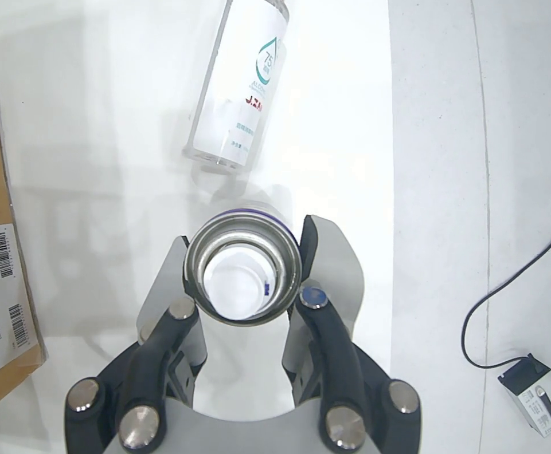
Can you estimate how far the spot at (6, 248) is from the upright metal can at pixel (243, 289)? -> 0.214m
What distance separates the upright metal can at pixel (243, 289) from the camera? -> 0.083m
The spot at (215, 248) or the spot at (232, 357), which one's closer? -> the spot at (215, 248)
